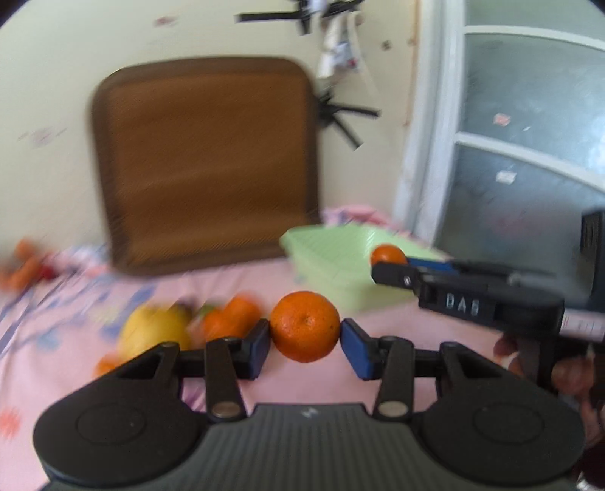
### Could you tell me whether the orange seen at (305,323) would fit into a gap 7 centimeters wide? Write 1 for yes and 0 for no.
1

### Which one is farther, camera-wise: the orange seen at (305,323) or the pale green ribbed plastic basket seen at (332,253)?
The pale green ribbed plastic basket.

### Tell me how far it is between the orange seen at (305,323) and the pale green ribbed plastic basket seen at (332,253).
30.6 centimeters.

